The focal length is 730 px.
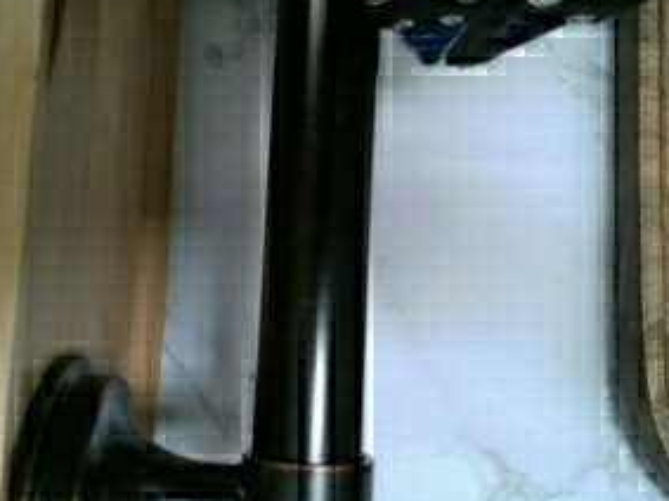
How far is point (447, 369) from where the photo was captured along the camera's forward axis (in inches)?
9.93

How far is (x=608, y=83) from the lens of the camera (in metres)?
0.267

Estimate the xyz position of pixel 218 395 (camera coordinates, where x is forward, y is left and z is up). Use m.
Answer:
(0.250, 0.040, -0.050)

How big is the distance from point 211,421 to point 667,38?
20.4 centimetres

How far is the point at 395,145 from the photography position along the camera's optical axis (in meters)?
0.260

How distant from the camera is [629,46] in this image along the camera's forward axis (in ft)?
0.845

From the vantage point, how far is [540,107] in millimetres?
265

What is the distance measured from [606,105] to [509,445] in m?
0.125

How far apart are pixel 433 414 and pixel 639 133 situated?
0.384 feet

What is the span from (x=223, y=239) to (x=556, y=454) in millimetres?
135

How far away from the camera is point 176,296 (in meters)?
0.252

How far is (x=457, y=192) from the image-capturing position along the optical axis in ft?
0.852

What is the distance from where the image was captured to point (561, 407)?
0.830 ft

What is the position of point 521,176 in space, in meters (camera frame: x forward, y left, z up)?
(0.262, -0.066, 0.026)

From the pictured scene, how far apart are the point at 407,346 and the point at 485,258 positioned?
0.041 meters

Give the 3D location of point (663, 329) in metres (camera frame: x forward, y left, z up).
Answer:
(0.240, -0.105, -0.025)

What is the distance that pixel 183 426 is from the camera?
0.248 m

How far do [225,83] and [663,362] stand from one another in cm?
17.4
